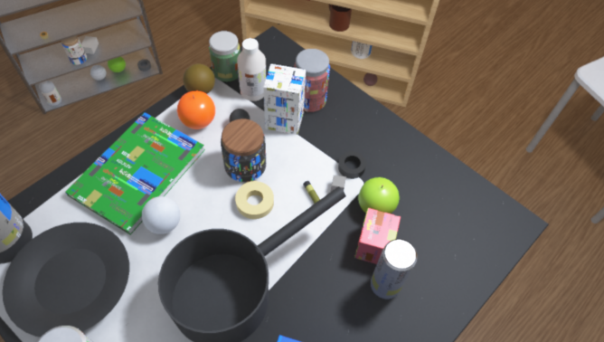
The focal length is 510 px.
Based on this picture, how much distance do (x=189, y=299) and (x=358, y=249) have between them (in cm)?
30.0

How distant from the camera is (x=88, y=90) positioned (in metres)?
2.27

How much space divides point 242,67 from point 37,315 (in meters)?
0.58

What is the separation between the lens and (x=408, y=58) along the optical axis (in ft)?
7.29

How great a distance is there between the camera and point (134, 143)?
3.331 ft

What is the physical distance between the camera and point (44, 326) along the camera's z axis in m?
0.82

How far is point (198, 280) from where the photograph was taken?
87.9 centimetres

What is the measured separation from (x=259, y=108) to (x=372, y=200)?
0.34 m

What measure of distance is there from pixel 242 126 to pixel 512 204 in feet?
1.76

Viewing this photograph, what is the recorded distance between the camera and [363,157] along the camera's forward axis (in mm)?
1012

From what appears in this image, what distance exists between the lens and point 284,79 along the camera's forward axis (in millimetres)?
970

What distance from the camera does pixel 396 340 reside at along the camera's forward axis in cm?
84.0

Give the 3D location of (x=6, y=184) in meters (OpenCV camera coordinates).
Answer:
(-1.162, 0.051, 2.011)

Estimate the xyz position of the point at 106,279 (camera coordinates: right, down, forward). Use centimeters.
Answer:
(-33.5, 18.5, 87.4)
